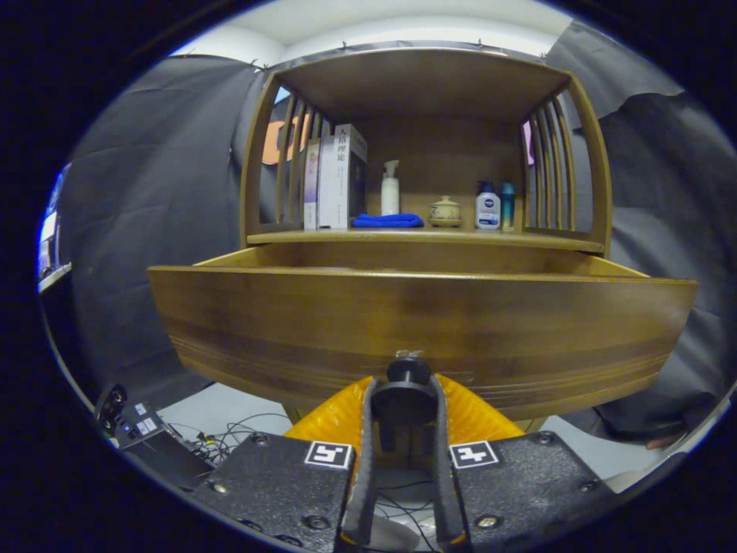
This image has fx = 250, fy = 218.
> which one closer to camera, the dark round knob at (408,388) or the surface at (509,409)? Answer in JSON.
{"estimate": "dark round knob at (408,388)"}
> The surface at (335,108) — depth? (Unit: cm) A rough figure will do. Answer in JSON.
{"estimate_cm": 49}
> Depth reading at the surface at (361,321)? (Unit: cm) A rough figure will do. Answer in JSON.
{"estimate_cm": 14}
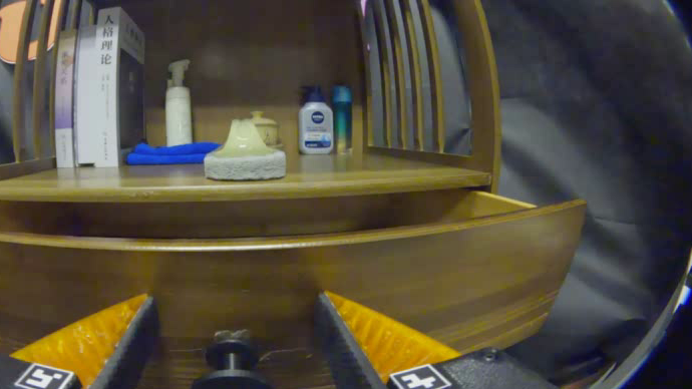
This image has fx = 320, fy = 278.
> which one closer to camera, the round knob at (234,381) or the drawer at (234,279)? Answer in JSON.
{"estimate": "round knob"}
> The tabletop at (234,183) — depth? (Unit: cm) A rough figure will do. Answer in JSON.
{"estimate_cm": 25}
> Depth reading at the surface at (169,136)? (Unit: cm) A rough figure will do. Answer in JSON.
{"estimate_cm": 46}
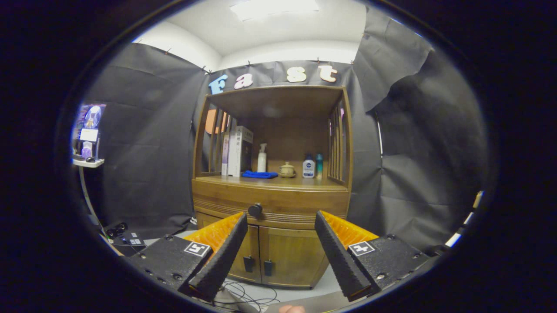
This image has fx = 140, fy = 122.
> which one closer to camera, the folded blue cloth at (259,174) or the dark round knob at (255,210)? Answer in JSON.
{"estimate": "dark round knob"}
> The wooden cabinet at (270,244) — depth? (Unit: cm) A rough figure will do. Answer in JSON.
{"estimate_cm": 39}
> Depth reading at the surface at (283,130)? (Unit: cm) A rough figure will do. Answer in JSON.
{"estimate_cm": 77}
